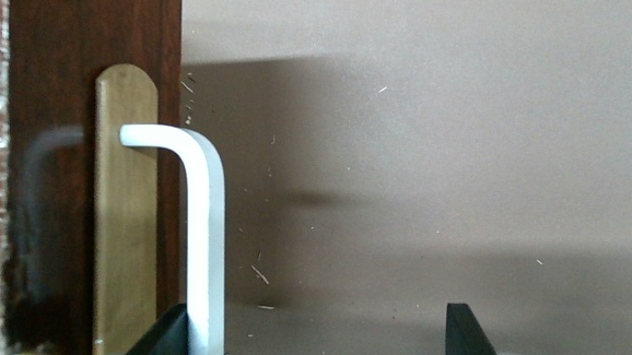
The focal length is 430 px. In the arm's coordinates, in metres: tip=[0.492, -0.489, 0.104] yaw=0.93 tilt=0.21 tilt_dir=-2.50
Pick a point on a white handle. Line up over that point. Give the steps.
White handle: at (199, 156)
Going straight down, the gripper lands at: (368, 249)
Gap right in the image ≈ -0.033 m
Gap up in the image ≈ 0.065 m
Image right, in the arm's axes = (cos(yaw), sin(yaw)) = (cos(0.93), sin(0.93)) = (0.598, 0.802)
Image up, in the arm's axes = (-sin(yaw), cos(yaw)) = (-0.802, 0.598)
Move = gap right × image right + gap up × image up = -0.033 × (0.598, 0.802) + 0.065 × (-0.802, 0.598) = (-0.072, 0.012) m
Goal = tip + move = (0.492, -0.489) + (-0.072, 0.012) = (0.420, -0.477) m
Length of the move = √((-0.072)² + 0.012²) = 0.073 m
Lined up to begin with (within 0.02 m)? 0.073 ≥ 0.02, so no
